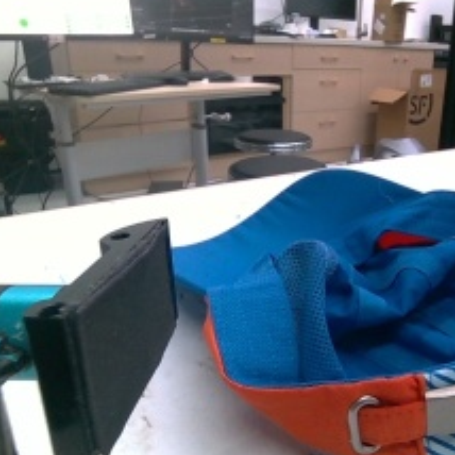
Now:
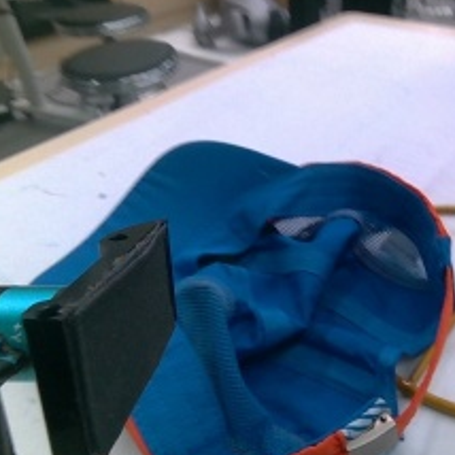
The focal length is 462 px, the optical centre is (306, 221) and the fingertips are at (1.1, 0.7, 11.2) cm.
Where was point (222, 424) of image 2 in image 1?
[294, 366]
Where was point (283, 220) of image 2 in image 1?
[399, 234]
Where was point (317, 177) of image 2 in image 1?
[441, 203]
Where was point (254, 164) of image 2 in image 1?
[380, 190]
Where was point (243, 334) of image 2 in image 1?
[336, 305]
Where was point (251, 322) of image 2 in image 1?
[347, 294]
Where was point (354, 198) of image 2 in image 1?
out of view
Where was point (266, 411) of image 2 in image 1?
[342, 369]
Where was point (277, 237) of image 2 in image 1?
[390, 250]
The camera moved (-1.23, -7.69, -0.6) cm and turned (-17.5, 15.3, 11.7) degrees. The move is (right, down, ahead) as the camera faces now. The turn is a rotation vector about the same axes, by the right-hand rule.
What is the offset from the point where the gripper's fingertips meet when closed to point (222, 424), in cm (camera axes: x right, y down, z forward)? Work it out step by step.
Same point in image 1: (294, 366)
Lens distortion: small
With the camera's turn undone = (294, 366) rotated by (17.5, -15.3, -11.7) degrees = (186, 235)
Parallax in y = 235 - 424 = -189 px
Pixels from centre = 235 - 221 = 14 px
Depth = (focal length × move down - pixels from centre × move ahead) / parallax = (462 × (-7.69) - 14 × (-0.6)) / (-189) = (-3552.78 - (-8.4)) / (-189) = -3544.38 / (-189) = 18.8 cm
Right of the camera = (x - centre x) × depth / focal length = (222 - 306) × 18.8 / 462 = -3.4 cm
Down from the camera = (y - centre y) × depth / focal length = (424 - 221) × 18.8 / 462 = 8.3 cm
From the fingertips = (right, down, depth) - fingertips = (-3.4, 8.3, 18.8) - (1.1, 0.7, 11.2) = (-4.5, 7.6, 7.6) cm
Would the fingertips close on that exact spot? no
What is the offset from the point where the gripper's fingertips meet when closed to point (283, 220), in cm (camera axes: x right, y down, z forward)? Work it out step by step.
Same point in image 1: (399, 234)
Lens distortion: small
With the camera's turn undone = (399, 234) rotated by (17.5, -15.3, -11.7) degrees = (261, 84)
Parallax in y = 84 - 220 = -136 px
Pixels from centre = 84 - 221 = -137 px
Depth = (focal length × move down - pixels from centre × move ahead) / parallax = (462 × (-7.69) - (-137) × (-0.6)) / (-136) = (-3552.78 - 82.2) / (-136) = -3634.98 / (-136) = 26.7 cm
Right of the camera = (x - centre x) × depth / focal length = (283 - 306) × 26.7 / 462 = -1.3 cm
Down from the camera = (y - centre y) × depth / focal length = (220 - 221) × 26.7 / 462 = -0.1 cm
From the fingertips = (right, down, depth) - fingertips = (-1.3, -0.1, 26.7) - (1.1, 0.7, 11.2) = (-2.4, -0.8, 15.5) cm
Would the fingertips close on that exact spot? no
